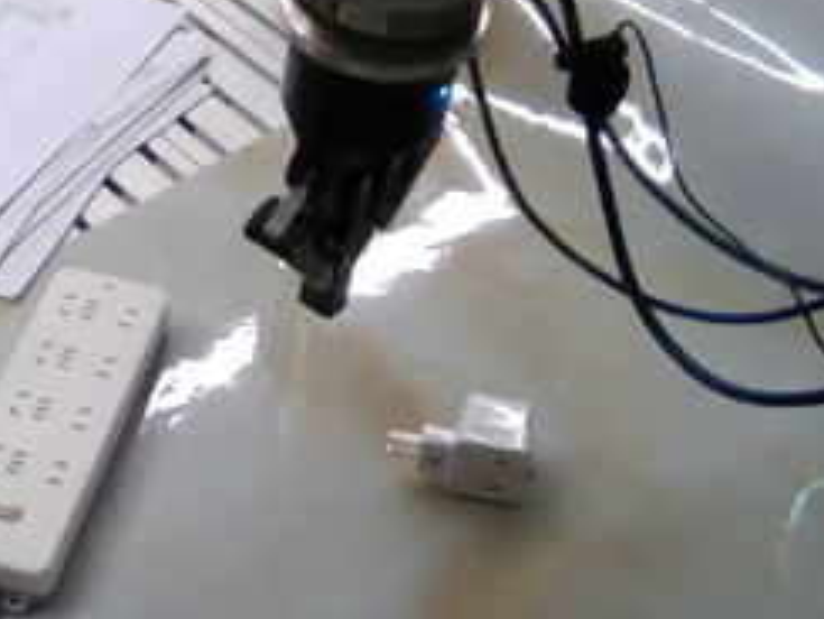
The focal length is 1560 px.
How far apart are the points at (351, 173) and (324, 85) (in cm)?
5.5
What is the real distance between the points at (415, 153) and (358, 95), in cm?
10.8
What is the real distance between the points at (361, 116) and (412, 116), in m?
0.02
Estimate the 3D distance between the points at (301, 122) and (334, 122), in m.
0.02
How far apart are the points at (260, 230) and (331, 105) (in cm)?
6.6
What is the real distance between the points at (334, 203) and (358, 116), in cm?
6.0
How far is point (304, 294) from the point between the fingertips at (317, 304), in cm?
1.7
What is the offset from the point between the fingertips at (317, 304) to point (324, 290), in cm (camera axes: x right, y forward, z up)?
0.2, -2.1, 0.4
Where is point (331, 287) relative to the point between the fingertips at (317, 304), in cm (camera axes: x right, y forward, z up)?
0.5, -2.4, 0.5
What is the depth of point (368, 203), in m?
0.74
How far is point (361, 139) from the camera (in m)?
0.67
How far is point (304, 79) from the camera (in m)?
0.67
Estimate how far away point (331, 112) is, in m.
0.67
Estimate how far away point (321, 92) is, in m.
0.66
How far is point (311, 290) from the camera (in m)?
0.78
